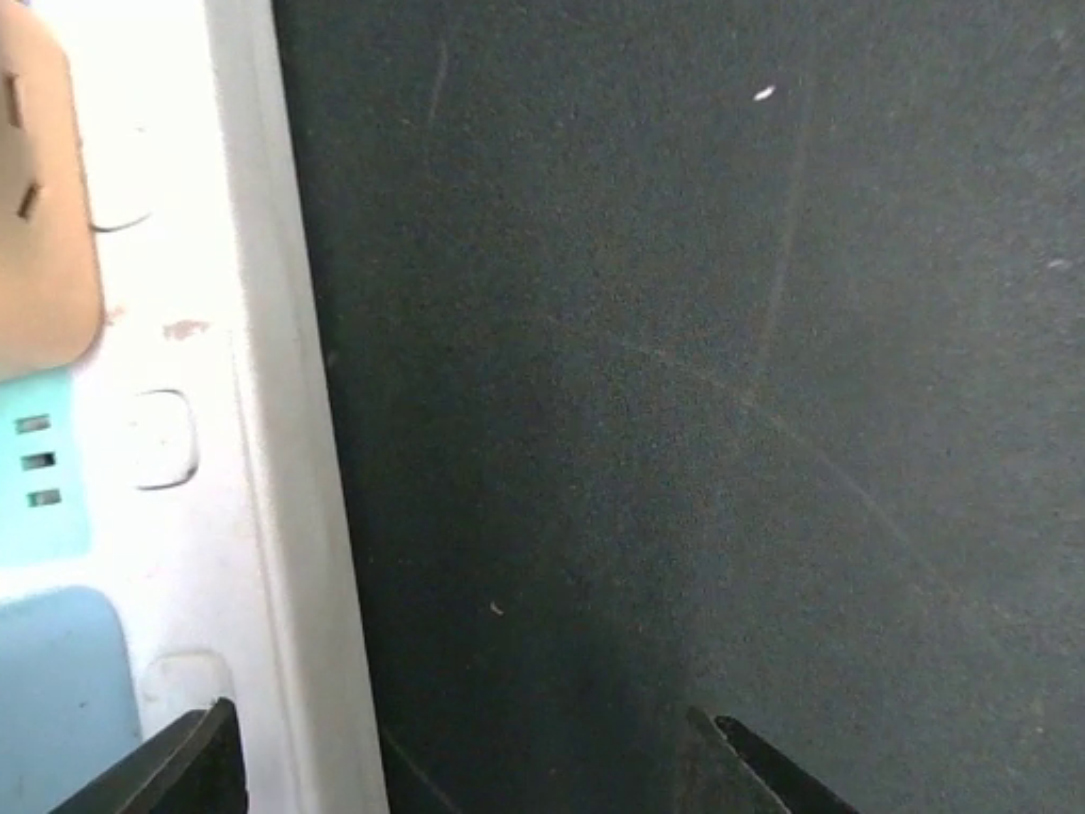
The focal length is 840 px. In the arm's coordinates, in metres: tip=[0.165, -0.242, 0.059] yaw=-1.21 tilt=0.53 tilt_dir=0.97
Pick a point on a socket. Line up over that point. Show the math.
Socket: at (1, 442)
Spot straight below the gripper: (558, 658)
Offset right in the image ~ -0.089 m
Offset up in the image ~ 0.037 m
Image right, in the arm's axes = (cos(yaw), sin(yaw)) = (cos(-1.21), sin(-1.21)) = (0.353, -0.936)
Image up, in the arm's axes = (-sin(yaw), cos(yaw)) = (0.936, 0.353)
Move = offset right * image right + offset up * image up = -0.089 * (0.353, -0.936) + 0.037 * (0.936, 0.353) = (0.003, 0.096) m
Target = tip + move = (0.165, -0.242) + (0.003, 0.096) = (0.168, -0.146) m
Length of the move = sqrt(0.003**2 + 0.096**2) = 0.096 m
Lined up before the move (within 0.02 m)? 0.096 >= 0.02, so no
